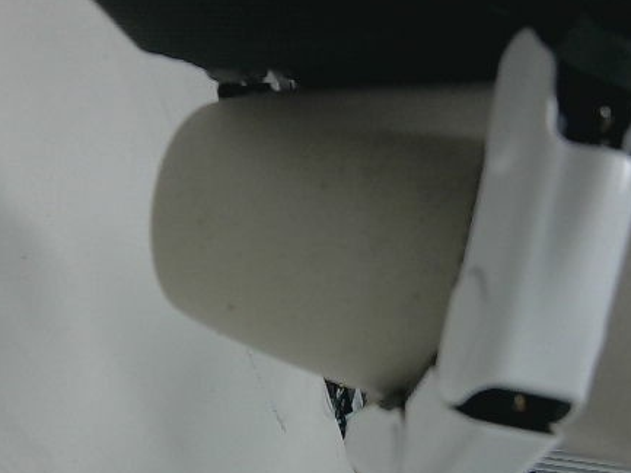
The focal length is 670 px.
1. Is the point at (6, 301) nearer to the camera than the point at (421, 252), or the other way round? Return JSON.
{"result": "point at (421, 252)"}
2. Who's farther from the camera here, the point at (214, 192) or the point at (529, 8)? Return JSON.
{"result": "point at (214, 192)"}
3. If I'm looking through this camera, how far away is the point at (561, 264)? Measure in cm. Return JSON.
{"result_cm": 7.6}
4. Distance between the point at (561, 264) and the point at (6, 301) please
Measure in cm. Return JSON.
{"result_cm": 37.6}
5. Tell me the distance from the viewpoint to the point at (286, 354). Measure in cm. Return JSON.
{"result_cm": 12.0}
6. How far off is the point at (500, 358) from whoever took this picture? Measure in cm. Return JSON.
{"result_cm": 7.8}
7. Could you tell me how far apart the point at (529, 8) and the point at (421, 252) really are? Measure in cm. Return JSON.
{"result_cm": 3.8}
